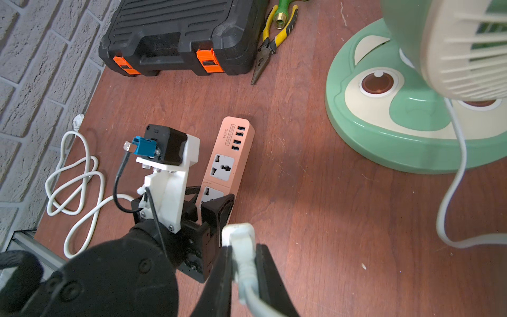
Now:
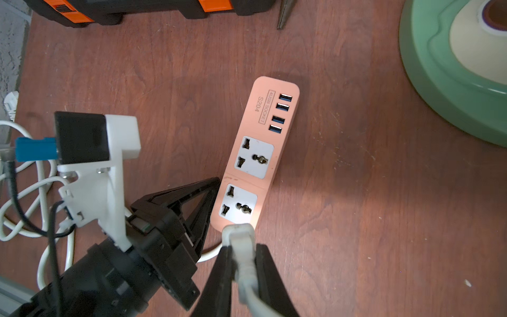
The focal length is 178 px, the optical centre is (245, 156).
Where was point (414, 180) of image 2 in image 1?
[330, 187]
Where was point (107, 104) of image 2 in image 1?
[139, 125]
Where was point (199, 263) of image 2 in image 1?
hidden
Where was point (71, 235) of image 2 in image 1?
[96, 215]
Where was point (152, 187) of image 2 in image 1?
hidden
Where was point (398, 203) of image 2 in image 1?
[319, 203]
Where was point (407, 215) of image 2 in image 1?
[324, 212]
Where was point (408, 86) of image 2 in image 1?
[329, 124]
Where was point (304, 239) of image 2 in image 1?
[253, 226]
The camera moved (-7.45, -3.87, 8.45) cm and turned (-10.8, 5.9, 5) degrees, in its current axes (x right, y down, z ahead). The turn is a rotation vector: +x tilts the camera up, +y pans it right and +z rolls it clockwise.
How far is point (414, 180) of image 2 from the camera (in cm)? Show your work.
In image 1: (330, 187)
Lens distortion: small
Without the rotation = (330, 187) rotated by (10.8, -5.9, -5) degrees = (308, 146)
Disparity in x = 308 − 414 = -106 px
Pixels from centre = 308 − 245 = 63 px
Depth = (focal length × move right − pixels from centre × move ahead) ÷ disparity = (178 × (-7.45) − 63 × 8.45) ÷ (-106) = (-1326.1 − 532.35) ÷ (-106) = -1858.45 ÷ (-106) = 17.5 cm
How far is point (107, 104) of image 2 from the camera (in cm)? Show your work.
In image 1: (139, 125)
Lens distortion: small
Without the rotation = (139, 125) rotated by (10.8, -5.9, -5) degrees = (102, 97)
Disparity in y = 97 − 104 = -7 px, too small to triangulate
Depth by eye ≈ 28.1 cm
